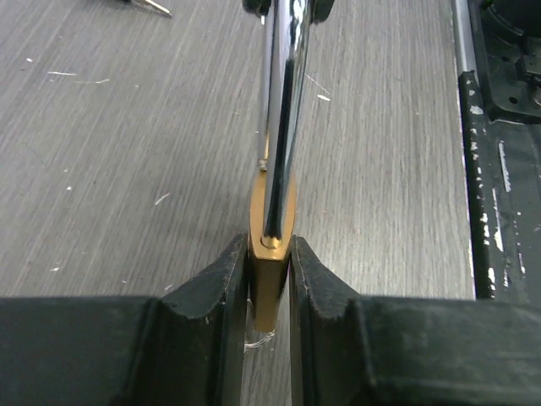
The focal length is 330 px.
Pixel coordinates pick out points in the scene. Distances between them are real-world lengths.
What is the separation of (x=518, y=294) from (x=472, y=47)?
0.19 m

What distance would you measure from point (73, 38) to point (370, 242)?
0.24 m

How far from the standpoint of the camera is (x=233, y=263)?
0.10 metres

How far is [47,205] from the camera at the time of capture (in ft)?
0.57

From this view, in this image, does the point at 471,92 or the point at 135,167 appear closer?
the point at 135,167

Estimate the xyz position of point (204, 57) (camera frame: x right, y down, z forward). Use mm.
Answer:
(-46, -102, 228)

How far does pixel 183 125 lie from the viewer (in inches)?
7.99

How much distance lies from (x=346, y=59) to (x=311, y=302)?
21.4 cm

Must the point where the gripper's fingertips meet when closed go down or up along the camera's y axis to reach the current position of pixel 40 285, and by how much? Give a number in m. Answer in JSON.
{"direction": "down", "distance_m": 0.022}

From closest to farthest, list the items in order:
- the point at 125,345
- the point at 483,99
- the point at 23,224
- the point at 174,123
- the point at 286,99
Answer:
the point at 125,345 → the point at 286,99 → the point at 23,224 → the point at 174,123 → the point at 483,99

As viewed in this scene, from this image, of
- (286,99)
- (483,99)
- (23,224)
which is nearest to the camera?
(286,99)

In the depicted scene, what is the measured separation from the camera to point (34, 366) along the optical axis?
0.100ft

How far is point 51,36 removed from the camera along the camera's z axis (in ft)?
0.73

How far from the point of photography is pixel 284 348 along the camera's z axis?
0.511ft

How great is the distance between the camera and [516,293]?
0.580 feet

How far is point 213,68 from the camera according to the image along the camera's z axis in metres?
0.22

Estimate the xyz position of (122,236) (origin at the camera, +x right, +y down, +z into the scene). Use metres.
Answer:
(-0.077, 0.016, 0.171)

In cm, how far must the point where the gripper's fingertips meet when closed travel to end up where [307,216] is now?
4.3

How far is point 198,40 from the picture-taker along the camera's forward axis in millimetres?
235

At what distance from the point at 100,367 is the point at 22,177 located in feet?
0.64

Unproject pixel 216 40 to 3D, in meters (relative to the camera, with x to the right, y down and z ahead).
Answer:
(-0.039, -0.118, 0.236)

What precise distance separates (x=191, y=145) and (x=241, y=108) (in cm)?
4.1

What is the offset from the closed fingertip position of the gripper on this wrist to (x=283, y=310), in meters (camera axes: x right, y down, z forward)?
(0.009, 0.035, 0.014)

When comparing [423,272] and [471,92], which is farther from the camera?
[471,92]

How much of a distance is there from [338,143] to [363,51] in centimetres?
8.9

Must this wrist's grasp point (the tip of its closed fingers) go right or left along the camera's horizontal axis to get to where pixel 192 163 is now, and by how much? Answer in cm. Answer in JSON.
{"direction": "left", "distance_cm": 4.3}

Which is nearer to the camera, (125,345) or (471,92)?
(125,345)
